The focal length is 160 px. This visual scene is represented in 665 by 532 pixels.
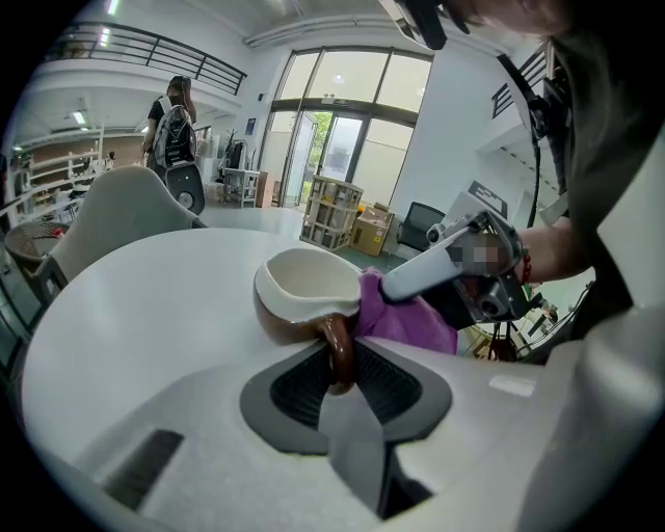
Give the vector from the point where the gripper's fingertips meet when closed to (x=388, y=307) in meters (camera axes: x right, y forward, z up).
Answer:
(0.031, 0.007, 0.017)

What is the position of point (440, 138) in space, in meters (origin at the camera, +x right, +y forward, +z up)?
(1.865, 2.140, 2.243)

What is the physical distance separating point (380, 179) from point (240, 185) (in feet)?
10.075

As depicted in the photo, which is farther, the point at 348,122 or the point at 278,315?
the point at 348,122

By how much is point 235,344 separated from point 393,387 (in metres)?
0.138

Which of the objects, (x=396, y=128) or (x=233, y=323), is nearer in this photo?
(x=233, y=323)

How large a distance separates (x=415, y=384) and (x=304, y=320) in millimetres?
68

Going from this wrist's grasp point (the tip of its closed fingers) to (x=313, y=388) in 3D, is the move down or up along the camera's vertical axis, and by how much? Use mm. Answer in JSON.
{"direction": "down", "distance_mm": 23}

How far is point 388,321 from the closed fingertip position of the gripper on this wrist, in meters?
0.030

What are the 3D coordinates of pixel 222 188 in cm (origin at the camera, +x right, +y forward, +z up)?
(-256.2, 282.0, 158.8)

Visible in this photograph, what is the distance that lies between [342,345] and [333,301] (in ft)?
0.095

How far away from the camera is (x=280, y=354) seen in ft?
0.246

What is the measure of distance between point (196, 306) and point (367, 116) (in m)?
4.361

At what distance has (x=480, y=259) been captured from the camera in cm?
10.9

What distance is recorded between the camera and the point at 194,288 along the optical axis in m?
0.148

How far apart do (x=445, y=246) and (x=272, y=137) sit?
490.3 cm

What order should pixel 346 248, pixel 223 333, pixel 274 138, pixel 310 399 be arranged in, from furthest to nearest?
pixel 274 138 → pixel 346 248 → pixel 223 333 → pixel 310 399

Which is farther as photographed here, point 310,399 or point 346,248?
point 346,248

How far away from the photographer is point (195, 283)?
155 mm

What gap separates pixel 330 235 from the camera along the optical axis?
2157 mm

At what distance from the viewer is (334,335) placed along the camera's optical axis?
0.092 metres

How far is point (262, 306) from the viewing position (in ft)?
0.322

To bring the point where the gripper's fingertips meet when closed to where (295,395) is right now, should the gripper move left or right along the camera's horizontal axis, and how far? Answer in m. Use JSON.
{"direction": "left", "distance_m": 0.030}

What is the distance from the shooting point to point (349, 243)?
271.8cm

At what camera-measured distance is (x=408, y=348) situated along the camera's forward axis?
78mm

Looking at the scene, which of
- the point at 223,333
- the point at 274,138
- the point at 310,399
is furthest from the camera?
the point at 274,138

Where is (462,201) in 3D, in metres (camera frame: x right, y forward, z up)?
(0.136, 0.139, 0.065)
